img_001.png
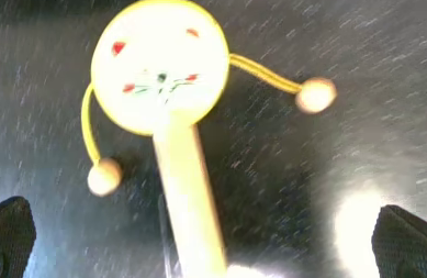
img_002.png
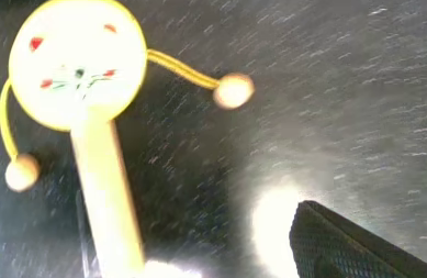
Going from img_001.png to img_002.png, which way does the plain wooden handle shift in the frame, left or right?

Left.

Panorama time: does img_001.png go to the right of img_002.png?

No.

